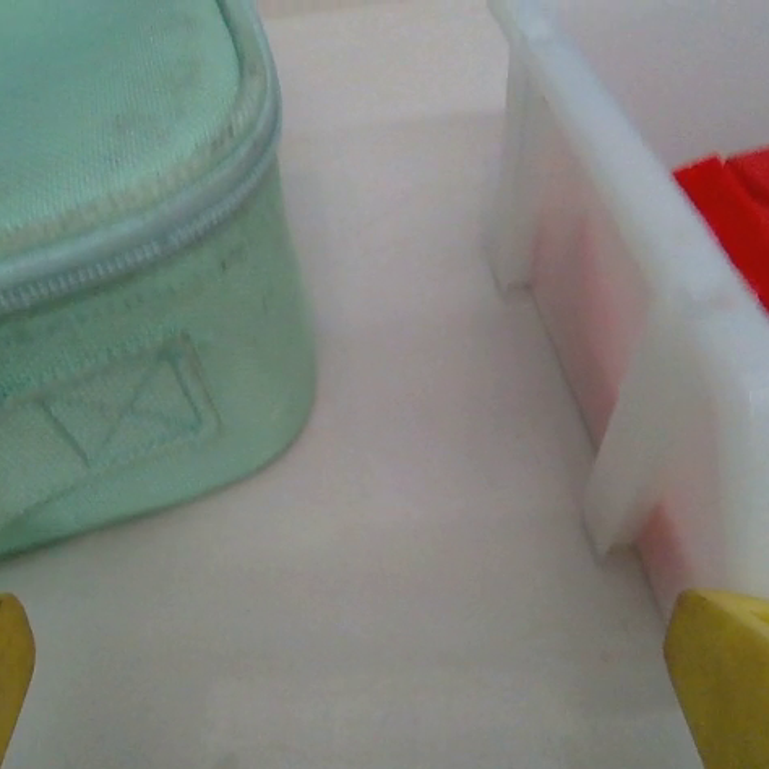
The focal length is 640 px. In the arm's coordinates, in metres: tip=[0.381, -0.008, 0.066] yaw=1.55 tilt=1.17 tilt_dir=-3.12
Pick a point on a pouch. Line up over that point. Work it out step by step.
Pouch: pixel (42, 276)
Going straight down, the gripper lands at: (369, 717)
Error right in the picture ≈ -0.047 m
Error up in the picture ≈ 0.047 m
Picture right, in the arm's axes = (cos(yaw), sin(yaw)) = (cos(1.55), sin(1.55)) = (0.021, 1.000)
Picture up, in the arm's axes = (-sin(yaw), cos(yaw)) = (-1.000, 0.021)
Move = error right × picture right + error up × picture up = -0.047 × (0.021, 1.000) + 0.047 × (-1.000, 0.021) = (-0.048, -0.046) m
Target = tip + move = (0.381, -0.008) + (-0.048, -0.046) = (0.333, -0.054) m
Length of the move = √((-0.048)² + (-0.046)²) = 0.066 m
Lined up to begin with (within 0.02 m)? 0.066 ≥ 0.02, so no
